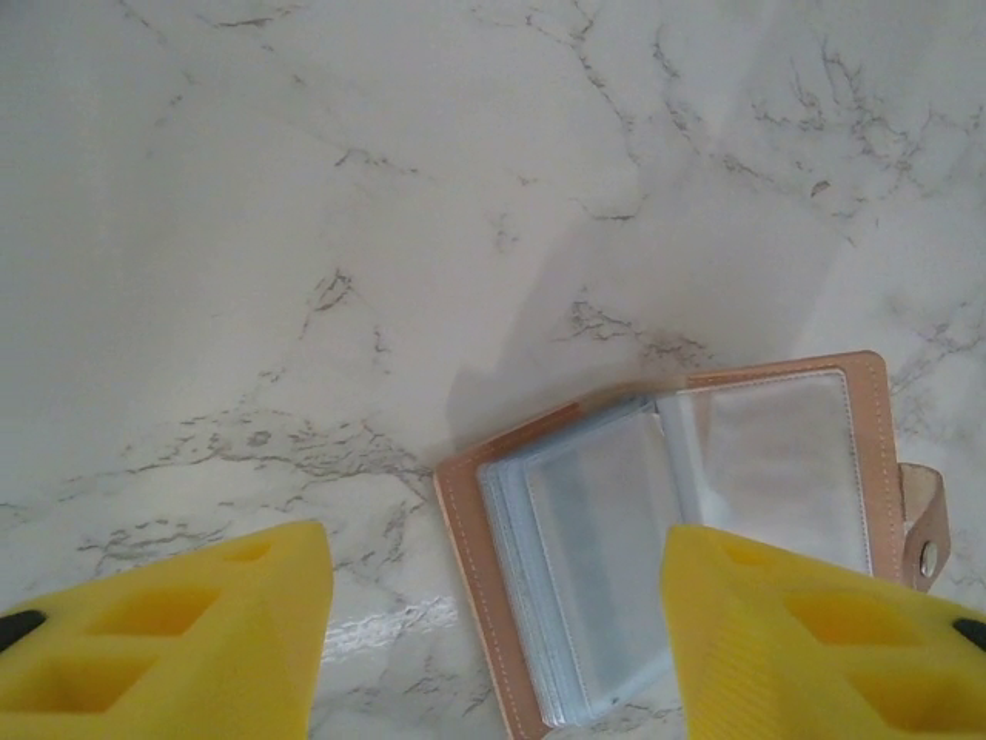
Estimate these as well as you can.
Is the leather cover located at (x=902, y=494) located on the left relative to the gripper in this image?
No.
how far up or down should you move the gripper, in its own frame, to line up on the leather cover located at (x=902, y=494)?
Down by 2.2 in.
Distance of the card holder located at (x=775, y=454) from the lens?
About 8.1 in.
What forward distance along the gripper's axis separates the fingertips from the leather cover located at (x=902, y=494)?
About 3.2 in.
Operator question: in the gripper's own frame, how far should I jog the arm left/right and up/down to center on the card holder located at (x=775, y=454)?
Right by 3.8 in and down by 2.2 in.
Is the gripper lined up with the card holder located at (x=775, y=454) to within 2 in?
No.
